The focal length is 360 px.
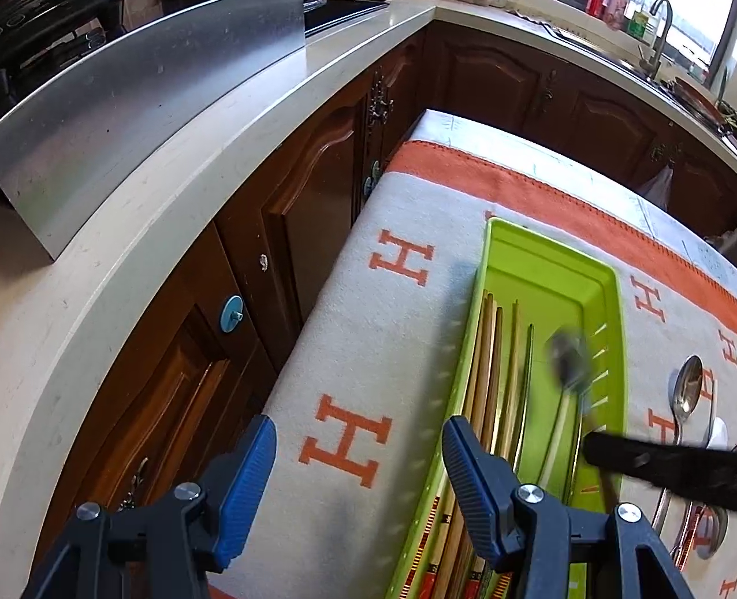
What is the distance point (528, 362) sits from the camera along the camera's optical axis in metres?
0.23

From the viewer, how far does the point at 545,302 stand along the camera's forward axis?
0.27 meters

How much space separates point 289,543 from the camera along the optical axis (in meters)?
0.16

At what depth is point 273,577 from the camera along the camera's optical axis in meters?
0.15

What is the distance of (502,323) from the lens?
0.811ft

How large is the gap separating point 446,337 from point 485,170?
0.721 ft

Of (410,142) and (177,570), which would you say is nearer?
(177,570)

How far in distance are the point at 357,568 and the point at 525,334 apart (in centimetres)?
19.7

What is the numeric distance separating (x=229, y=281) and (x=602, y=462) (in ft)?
1.00

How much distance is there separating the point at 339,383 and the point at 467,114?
900 millimetres

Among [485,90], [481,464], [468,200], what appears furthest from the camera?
[485,90]

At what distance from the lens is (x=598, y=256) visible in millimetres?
308

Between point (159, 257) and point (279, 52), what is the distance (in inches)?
10.24

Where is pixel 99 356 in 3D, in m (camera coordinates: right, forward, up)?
(-0.135, 0.139, -0.025)

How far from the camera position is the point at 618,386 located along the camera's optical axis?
186 millimetres

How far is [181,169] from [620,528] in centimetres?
25.1

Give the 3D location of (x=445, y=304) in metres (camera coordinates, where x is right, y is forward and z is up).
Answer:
(0.057, 0.257, -0.003)

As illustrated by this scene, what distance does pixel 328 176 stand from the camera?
0.46 metres

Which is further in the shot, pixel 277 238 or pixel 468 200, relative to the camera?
pixel 277 238

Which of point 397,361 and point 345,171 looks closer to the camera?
point 397,361

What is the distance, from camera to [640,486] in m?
0.18

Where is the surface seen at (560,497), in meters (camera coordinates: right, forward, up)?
(0.127, 0.180, -0.124)

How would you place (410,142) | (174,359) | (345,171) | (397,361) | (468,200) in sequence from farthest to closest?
(345,171) > (410,142) > (468,200) > (174,359) > (397,361)
